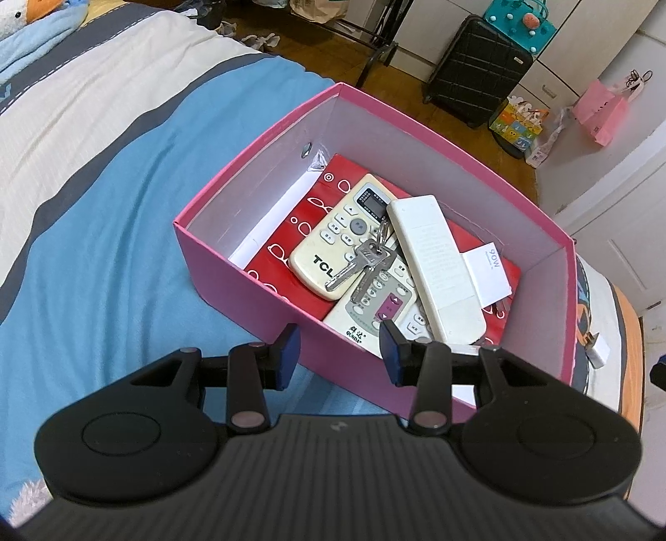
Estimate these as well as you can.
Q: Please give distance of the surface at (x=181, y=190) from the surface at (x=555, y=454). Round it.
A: 32 cm
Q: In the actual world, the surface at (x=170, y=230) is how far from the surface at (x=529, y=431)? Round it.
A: 28 cm
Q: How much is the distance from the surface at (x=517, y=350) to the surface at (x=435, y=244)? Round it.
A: 13 cm
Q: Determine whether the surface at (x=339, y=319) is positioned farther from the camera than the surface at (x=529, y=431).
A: Yep
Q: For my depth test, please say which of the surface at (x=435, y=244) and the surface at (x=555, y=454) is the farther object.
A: The surface at (x=435, y=244)
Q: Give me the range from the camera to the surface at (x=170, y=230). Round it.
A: 25 cm
